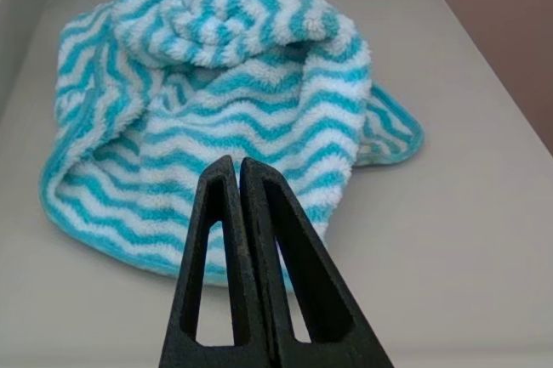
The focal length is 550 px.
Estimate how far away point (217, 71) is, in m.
0.337
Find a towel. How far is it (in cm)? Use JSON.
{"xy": [213, 68], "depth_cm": 33.7}
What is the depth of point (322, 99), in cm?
30.3
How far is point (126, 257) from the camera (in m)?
0.295
